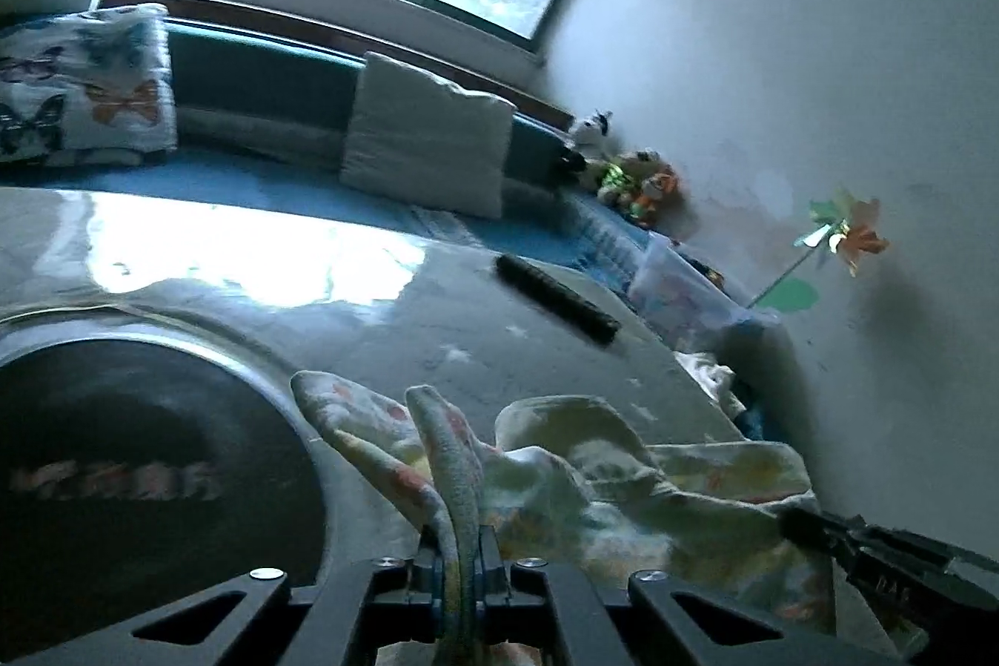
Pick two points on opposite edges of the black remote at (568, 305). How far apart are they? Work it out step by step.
True size ≈ 16.6 cm
Endpoints: (496, 258), (614, 335)
Size in pixels = √((614 − 496)² + (335 − 258)²) = 141 px
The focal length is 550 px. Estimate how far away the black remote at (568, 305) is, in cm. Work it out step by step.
Depth = focal length × true size ÷ size in pixels = 550 × 16.6 ÷ 141 = 64.8 cm
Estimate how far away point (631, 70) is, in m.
1.99
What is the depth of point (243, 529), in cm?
25.2
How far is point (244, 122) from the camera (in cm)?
149.5
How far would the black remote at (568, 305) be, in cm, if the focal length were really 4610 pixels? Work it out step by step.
Depth = focal length × true size ÷ size in pixels = 4610 × 16.6 ÷ 141 = 542.7 cm
